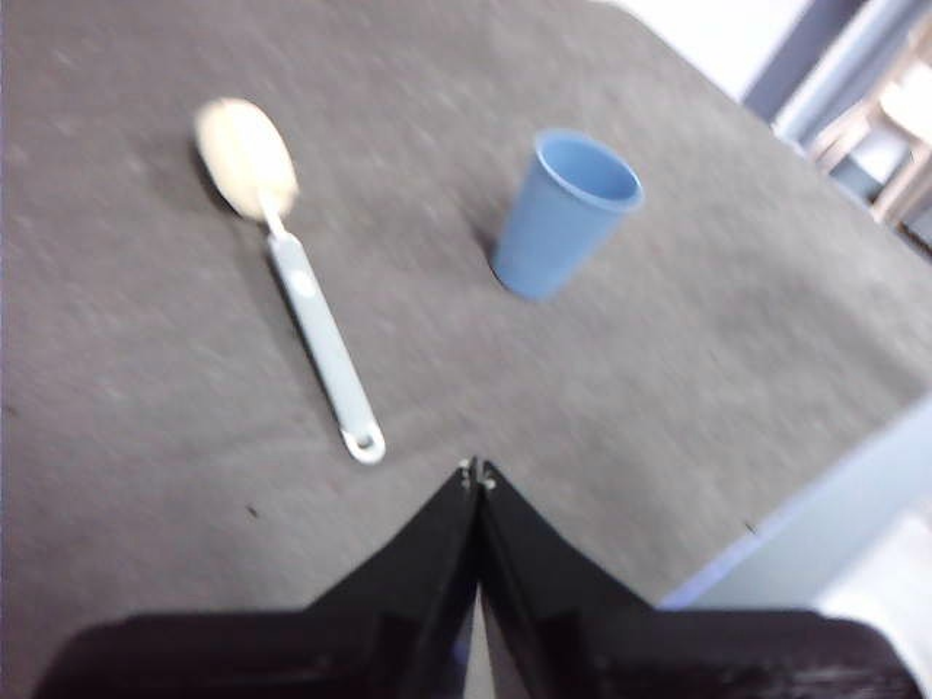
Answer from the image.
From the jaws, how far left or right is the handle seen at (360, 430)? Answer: left: 0.065 m
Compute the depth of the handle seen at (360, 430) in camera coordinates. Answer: approx. 0.366 m
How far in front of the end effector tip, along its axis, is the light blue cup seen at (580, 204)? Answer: approx. 0.339 m
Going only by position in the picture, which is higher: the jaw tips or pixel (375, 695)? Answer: the jaw tips
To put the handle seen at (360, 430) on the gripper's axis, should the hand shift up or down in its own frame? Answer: down
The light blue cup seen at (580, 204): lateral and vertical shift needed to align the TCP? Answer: right: 0.070 m; up: 0.008 m
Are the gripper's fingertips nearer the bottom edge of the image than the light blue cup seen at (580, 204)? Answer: yes
